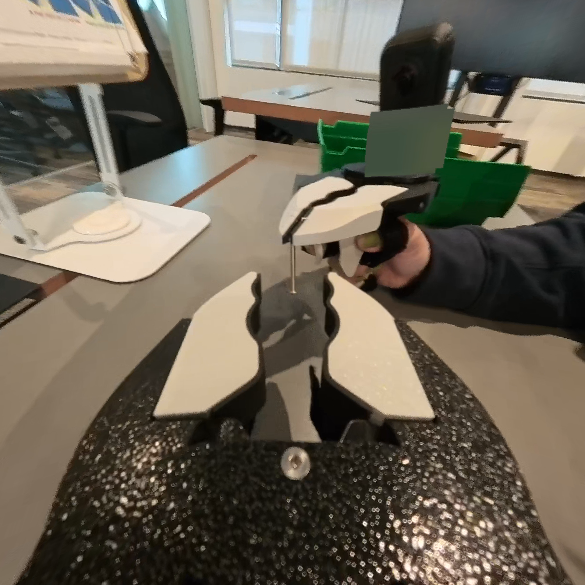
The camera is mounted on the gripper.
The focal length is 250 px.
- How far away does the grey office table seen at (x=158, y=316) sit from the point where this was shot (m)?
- Around 0.223 m.
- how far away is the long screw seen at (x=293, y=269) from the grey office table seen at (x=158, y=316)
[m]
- Around 0.139 m.
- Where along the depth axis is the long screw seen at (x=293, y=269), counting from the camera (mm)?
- Around 169 mm.
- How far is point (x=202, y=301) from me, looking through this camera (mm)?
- Around 241 mm.
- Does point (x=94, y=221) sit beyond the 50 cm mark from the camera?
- No.
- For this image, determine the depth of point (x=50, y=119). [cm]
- Around 237.1 cm.
